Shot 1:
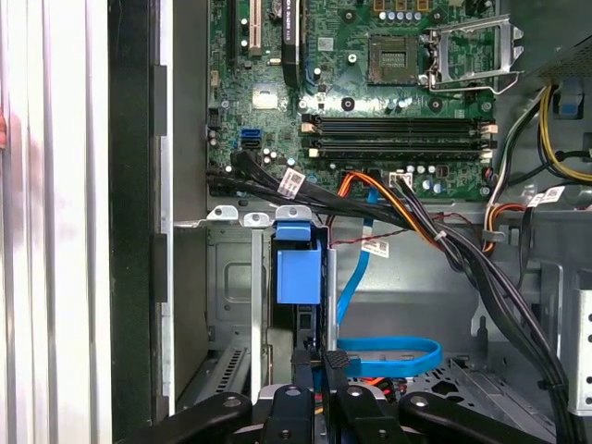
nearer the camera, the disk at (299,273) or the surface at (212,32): the disk at (299,273)
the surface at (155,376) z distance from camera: 17cm
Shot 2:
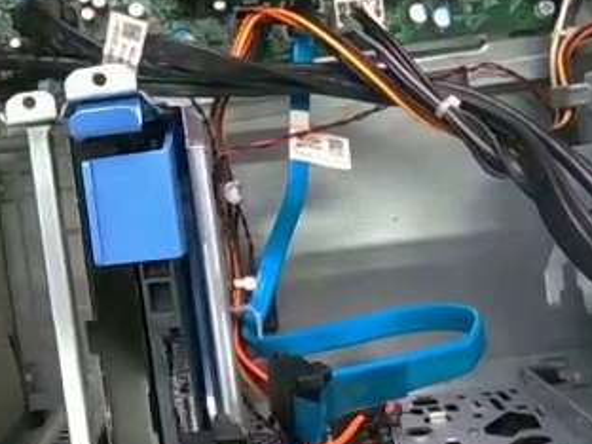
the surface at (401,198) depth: 34cm
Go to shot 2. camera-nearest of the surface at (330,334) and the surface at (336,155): the surface at (330,334)
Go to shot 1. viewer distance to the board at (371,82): 31cm
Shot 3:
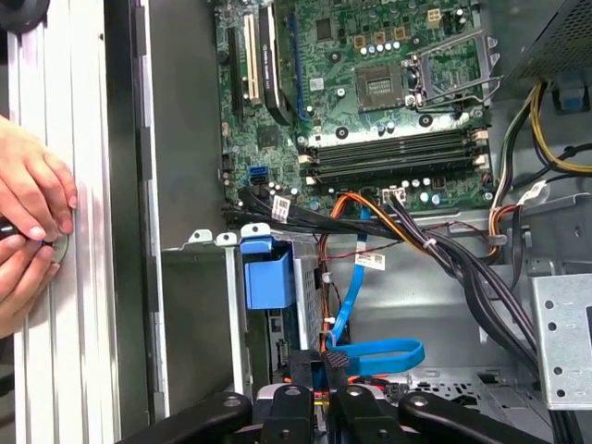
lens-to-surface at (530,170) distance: 31cm
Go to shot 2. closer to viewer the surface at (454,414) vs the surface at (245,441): the surface at (245,441)
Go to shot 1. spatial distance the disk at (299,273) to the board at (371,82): 21cm
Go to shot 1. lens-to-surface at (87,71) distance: 34cm
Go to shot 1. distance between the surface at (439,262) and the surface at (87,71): 37cm
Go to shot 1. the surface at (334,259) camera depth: 19cm
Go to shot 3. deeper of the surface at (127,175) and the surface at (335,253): the surface at (335,253)
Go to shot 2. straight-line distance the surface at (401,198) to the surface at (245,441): 20cm
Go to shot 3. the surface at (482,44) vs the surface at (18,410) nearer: the surface at (482,44)
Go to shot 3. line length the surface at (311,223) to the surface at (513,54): 19cm
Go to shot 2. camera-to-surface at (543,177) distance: 24cm
